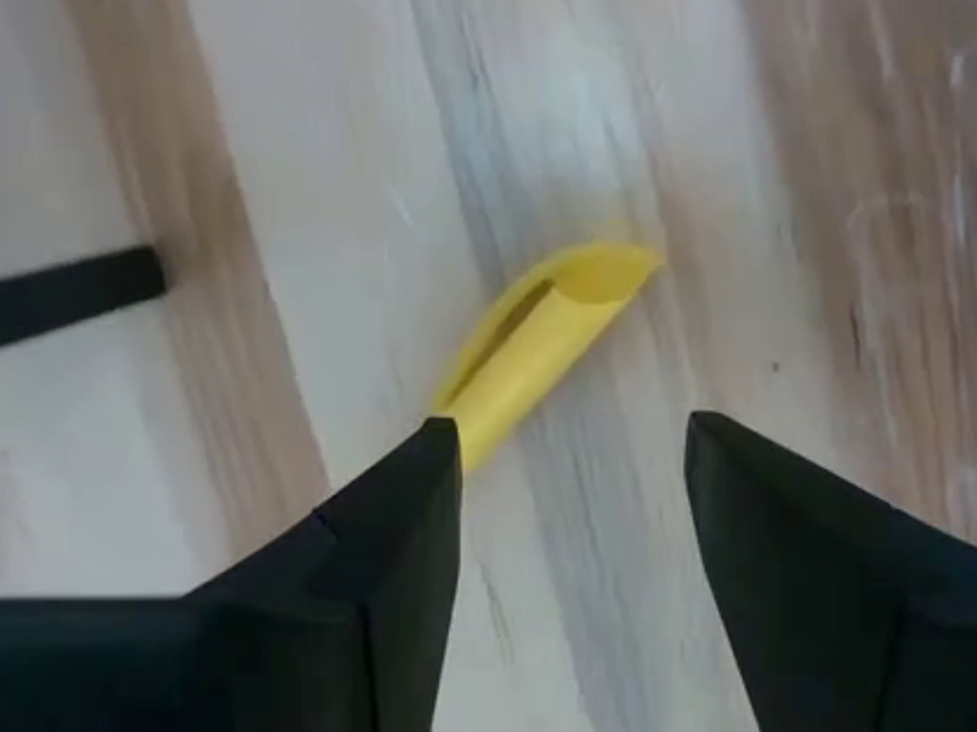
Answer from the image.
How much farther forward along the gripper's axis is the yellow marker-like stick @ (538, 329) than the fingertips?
3.0 centimetres.
